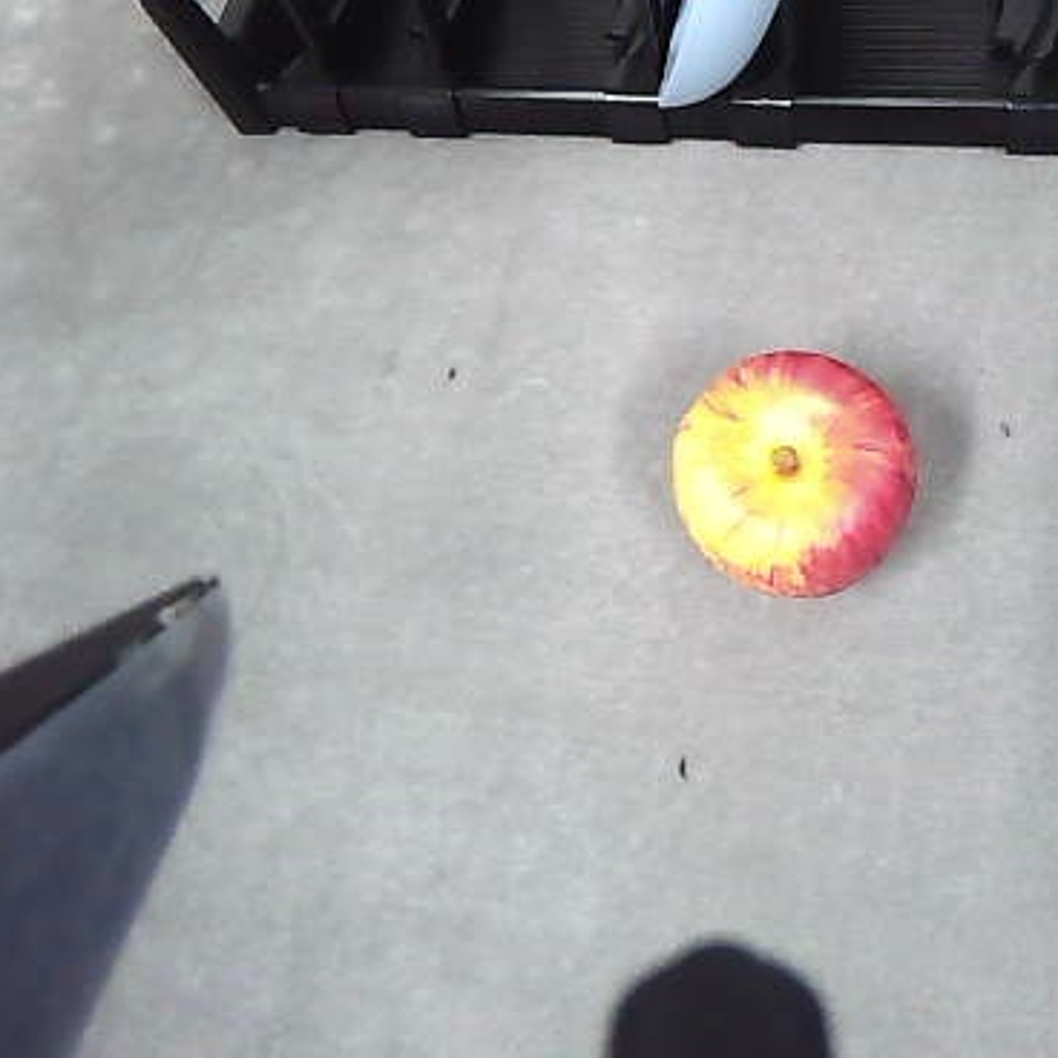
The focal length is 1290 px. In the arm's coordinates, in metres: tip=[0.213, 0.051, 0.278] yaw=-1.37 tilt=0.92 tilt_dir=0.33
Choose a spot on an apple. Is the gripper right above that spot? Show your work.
Apple: at (792, 467)
Where the gripper would land: (844, 947)
Offset right in the image ~ -0.006 m
Offset up in the image ~ 0.117 m
Image right, in the arm's axes = (cos(yaw), sin(yaw)) = (cos(-1.37), sin(-1.37)) = (0.199, -0.980)
Image up, in the arm's axes = (-sin(yaw), cos(yaw)) = (0.980, 0.199)
Move = offset right * image right + offset up * image up = -0.006 * (0.199, -0.980) + 0.117 * (0.980, 0.199) = (0.113, 0.029) m
Goal = tip + move = (0.213, 0.051) + (0.113, 0.029) = (0.326, 0.080) m
Distance to move = sqrt(0.113**2 + 0.029**2) = 0.117 m
Lined up (within 0.02 m)? 0.117 >= 0.02, so no
